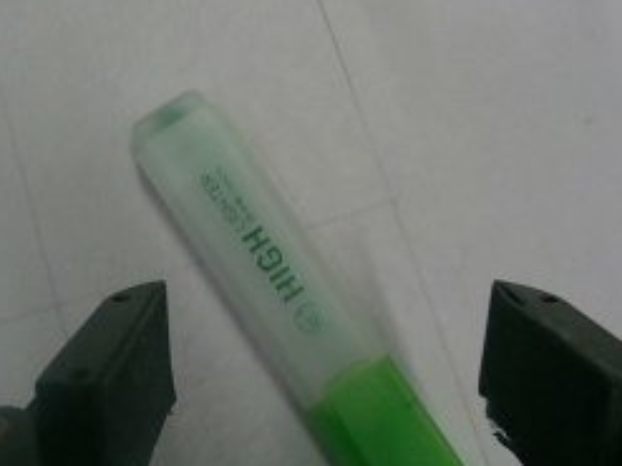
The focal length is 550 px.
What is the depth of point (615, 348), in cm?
7.5
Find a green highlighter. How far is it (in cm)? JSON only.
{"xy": [300, 318], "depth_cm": 12.8}
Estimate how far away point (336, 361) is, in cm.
12.7
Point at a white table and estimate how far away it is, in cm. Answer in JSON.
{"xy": [562, 139], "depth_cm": 15.0}
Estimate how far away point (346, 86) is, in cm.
15.0
